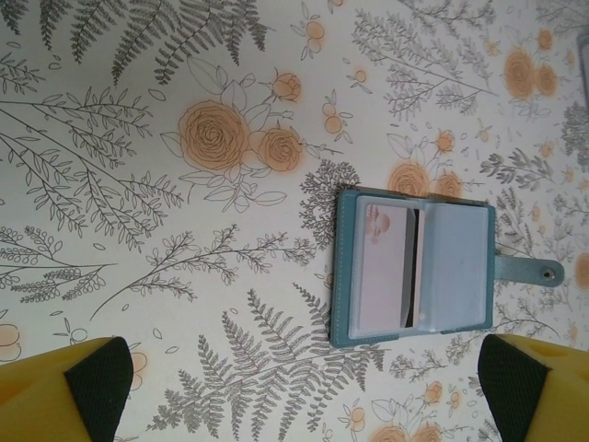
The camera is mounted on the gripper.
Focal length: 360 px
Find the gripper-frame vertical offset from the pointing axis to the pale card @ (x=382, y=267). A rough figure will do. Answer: down 64 mm
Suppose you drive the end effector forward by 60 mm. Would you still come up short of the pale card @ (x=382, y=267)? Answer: yes
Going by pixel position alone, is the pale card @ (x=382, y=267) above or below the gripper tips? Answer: above
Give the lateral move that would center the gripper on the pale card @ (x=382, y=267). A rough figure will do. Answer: right 56 mm
